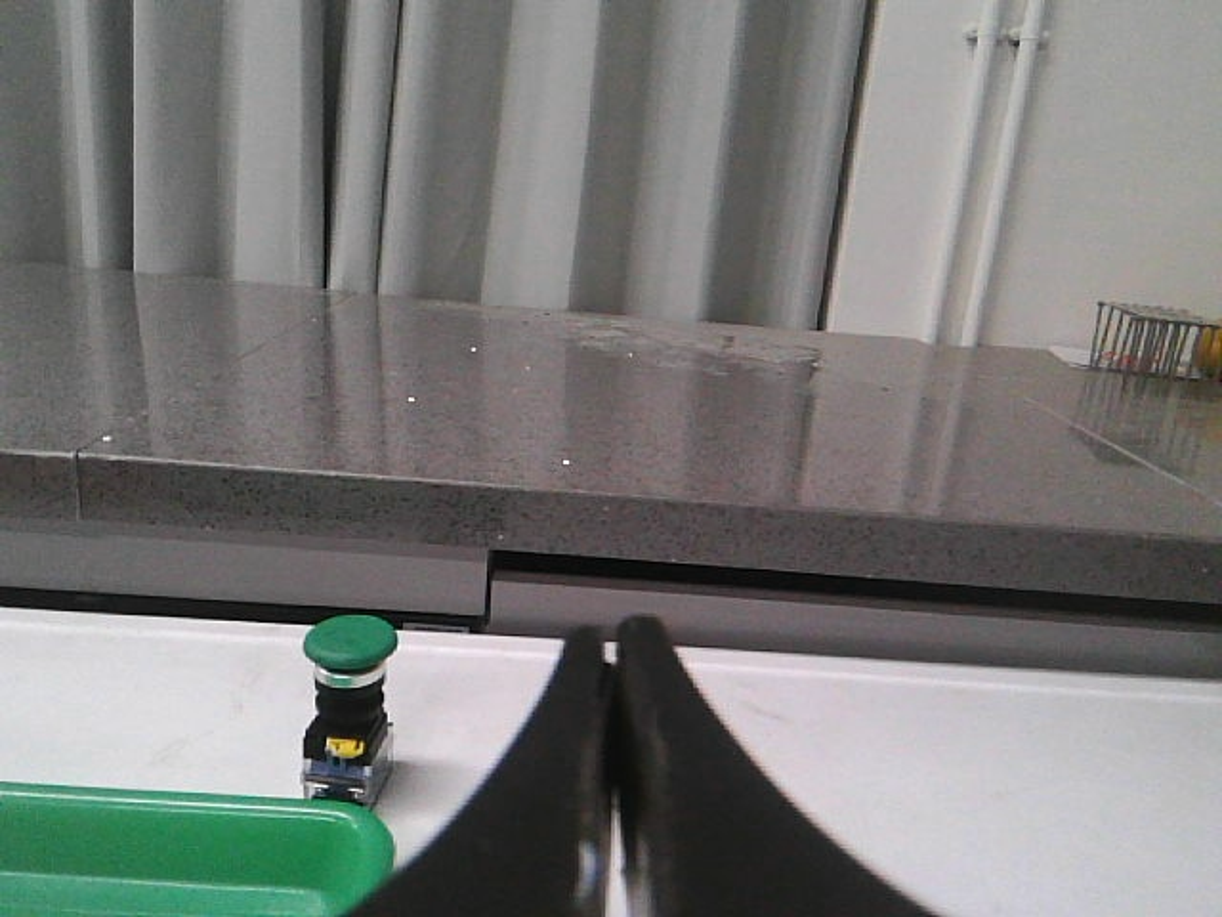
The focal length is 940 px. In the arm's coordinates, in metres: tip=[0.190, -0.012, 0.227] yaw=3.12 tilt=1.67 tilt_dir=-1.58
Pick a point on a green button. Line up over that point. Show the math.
Green button: pixel (350, 640)
Going straight down, the gripper lands: below the picture
Offset right in the picture ≈ -0.104 m
Offset up in the picture ≈ 0.257 m
Picture right, in the arm's axes = (cos(yaw), sin(yaw)) = (cos(3.12), sin(3.12)) = (-1.000, 0.022)
Picture up, in the arm's axes = (-sin(yaw), cos(yaw)) = (-0.022, -1.000)
Move = offset right · picture right + offset up · picture up = -0.104 · (-1.000, 0.022) + 0.257 · (-0.022, -1.000) = (0.098, -0.259) m
Goal = tip + move = (0.190, -0.012) + (0.098, -0.259) = (0.288, -0.271) m
Length of the move = √(0.098² + (-0.259)²) = 0.277 m
Lined up to begin with (within 0.02 m)? 0.277 ≥ 0.02, so no
